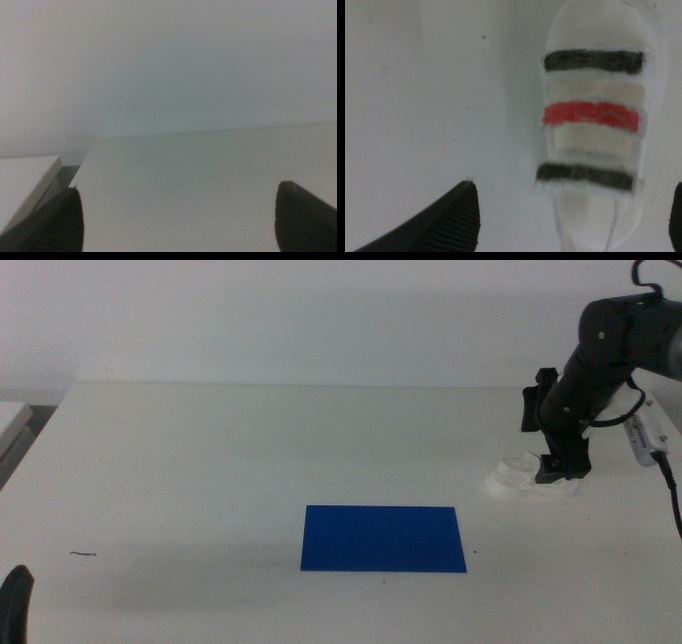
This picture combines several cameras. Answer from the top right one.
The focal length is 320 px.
How far ahead along the tool axis is the shoe seen at x=592, y=133 from the TCP? Report lengths in centimetres. Use a full sentence.
The forward distance from the fingertips along the gripper's axis to the shoe seen at x=592, y=133 is 1.5 cm.

Say the move that gets the fingers lined up with the shoe seen at x=592, y=133. Report lengths in centimetres. Use a full sentence.
Before approaching the shoe seen at x=592, y=133, the arm must first move 0.9 cm right and 2.6 cm up.

